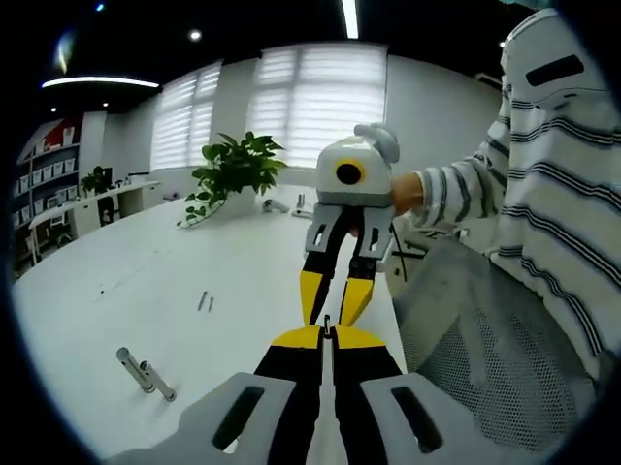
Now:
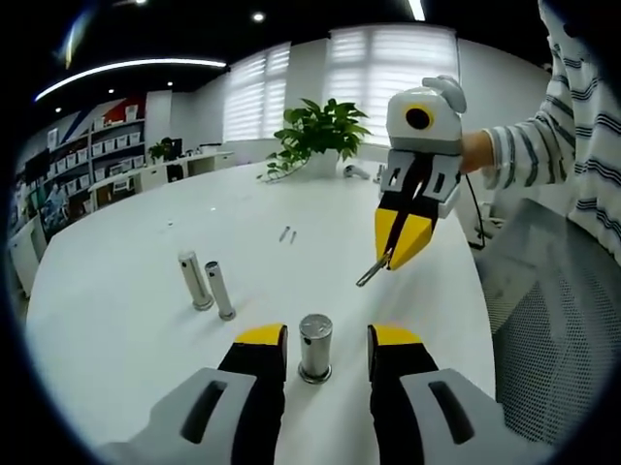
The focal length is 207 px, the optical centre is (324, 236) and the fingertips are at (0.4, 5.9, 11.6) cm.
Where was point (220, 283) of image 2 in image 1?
[154, 377]
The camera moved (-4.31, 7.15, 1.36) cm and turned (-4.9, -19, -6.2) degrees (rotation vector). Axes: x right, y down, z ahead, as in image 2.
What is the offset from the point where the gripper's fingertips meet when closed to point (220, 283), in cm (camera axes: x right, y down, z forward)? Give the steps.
Same point in image 1: (154, 377)
Lens distortion: too large to triangulate
Depth ≈ 16.3 cm
Right of the camera ≈ -9.2 cm
Down from the camera ≈ 4.1 cm
From the fingertips = (right, down, depth) − fingertips = (-9.2, 4.1, 16.3) − (0.4, 5.9, 11.6) = (-9.6, -1.8, 4.7) cm
Between the fingers? no
